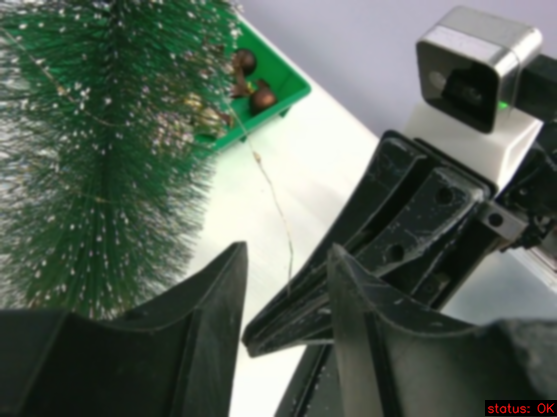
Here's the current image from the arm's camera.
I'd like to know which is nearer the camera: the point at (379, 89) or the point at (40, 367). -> the point at (40, 367)
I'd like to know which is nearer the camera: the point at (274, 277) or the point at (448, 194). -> the point at (448, 194)
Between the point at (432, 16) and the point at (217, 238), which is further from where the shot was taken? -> the point at (432, 16)
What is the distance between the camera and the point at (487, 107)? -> 14.1 centimetres
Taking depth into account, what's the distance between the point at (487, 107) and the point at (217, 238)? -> 32.9 centimetres
